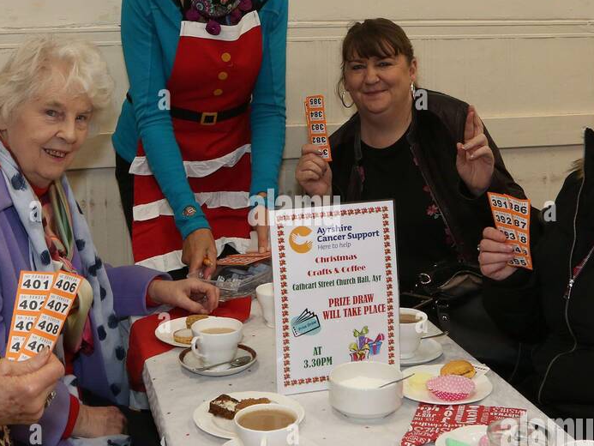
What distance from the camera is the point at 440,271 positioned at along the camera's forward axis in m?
2.82

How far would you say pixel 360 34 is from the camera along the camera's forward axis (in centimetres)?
300

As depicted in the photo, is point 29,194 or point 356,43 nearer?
point 29,194

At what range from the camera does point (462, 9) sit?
13.5 feet

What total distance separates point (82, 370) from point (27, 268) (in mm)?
450

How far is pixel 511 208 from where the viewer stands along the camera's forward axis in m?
2.00

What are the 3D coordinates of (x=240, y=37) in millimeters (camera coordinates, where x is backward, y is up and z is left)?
(-3125, 637, 194)

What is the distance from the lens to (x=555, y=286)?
2.25 meters

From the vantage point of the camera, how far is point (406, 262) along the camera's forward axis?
2.97 meters

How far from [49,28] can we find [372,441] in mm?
2611

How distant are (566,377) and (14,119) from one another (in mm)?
1463

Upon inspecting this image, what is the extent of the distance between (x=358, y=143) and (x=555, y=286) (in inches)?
41.4

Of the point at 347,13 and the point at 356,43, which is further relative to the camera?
the point at 347,13

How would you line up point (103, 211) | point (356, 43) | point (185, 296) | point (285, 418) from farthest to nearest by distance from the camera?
point (103, 211) > point (356, 43) > point (185, 296) > point (285, 418)

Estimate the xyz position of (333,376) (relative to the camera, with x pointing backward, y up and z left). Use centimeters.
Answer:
(-174, -30, -7)

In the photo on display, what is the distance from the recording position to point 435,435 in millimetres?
1603

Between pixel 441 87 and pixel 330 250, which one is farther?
pixel 441 87

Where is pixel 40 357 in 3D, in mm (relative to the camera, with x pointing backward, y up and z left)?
(-1484, -222, 424)

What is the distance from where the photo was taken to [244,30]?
10.3 ft

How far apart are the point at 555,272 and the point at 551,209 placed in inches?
10.8

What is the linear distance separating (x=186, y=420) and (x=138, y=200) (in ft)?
5.10

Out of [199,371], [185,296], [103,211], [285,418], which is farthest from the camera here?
[103,211]

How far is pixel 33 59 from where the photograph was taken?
7.31 ft
